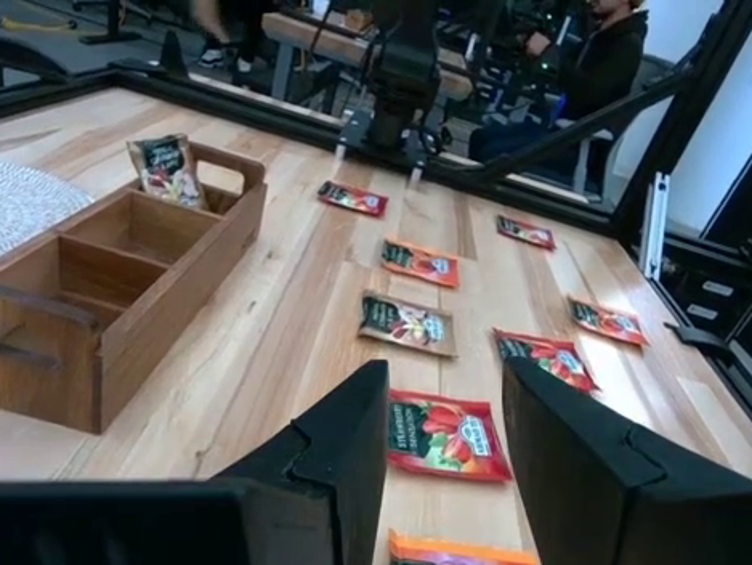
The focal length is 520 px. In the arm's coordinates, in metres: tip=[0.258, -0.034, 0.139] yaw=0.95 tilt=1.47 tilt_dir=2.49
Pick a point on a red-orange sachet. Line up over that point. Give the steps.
Red-orange sachet: pixel (440, 554)
Going straight down, the gripper lands: below the image
Gap right in the image ≈ 0.054 m
Gap up in the image ≈ 0.074 m
Image right, in the arm's axes = (cos(yaw), sin(yaw)) = (cos(0.95), sin(0.95)) = (0.582, 0.813)
Image up, in the arm's axes = (-sin(yaw), cos(yaw)) = (-0.813, 0.582)
Move = gap right × image right + gap up × image up = 0.054 × (0.582, 0.813) + 0.074 × (-0.813, 0.582) = (-0.029, 0.087) m
Goal = tip + move = (0.258, -0.034) + (-0.029, 0.087) = (0.229, 0.053) m
Length of the move = √((-0.029)² + 0.087²) = 0.092 m
Lined up already (within 0.02 m)? 0.092 ≥ 0.02, so no
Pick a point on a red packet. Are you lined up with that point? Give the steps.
Red packet: pixel (443, 438)
Going straight down, the gripper lands: below the image
Gap right in the image ≈ 0.058 m
Gap up in the image ≈ 0.148 m
Image right, in the arm's axes = (cos(yaw), sin(yaw)) = (cos(0.95), sin(0.95)) = (0.582, 0.813)
Image up, in the arm's axes = (-sin(yaw), cos(yaw)) = (-0.813, 0.582)
Move = gap right × image right + gap up × image up = 0.058 × (0.582, 0.813) + 0.148 × (-0.813, 0.582) = (-0.087, 0.133) m
Goal = tip + move = (0.258, -0.034) + (-0.087, 0.133) = (0.171, 0.099) m
Length of the move = √((-0.087)² + 0.133²) = 0.159 m
Lined up (within 0.02 m)? 0.159 ≥ 0.02, so no
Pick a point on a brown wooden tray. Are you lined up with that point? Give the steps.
Brown wooden tray: pixel (52, 329)
Going straight down, the gripper lands: below the image
Gap right in the image ≈ -0.136 m
Gap up in the image ≈ 0.096 m
Image right, in the arm's axes = (cos(yaw), sin(yaw)) = (cos(0.95), sin(0.95)) = (0.582, 0.813)
Image up, in the arm's axes = (-sin(yaw), cos(yaw)) = (-0.813, 0.582)
Move = gap right × image right + gap up × image up = -0.136 × (0.582, 0.813) + 0.096 × (-0.813, 0.582) = (-0.157, -0.055) m
Goal = tip + move = (0.258, -0.034) + (-0.157, -0.055) = (0.101, -0.089) m
Length of the move = √((-0.157)² + (-0.055)²) = 0.166 m
Lined up (within 0.02 m)? 0.166 ≥ 0.02, so no
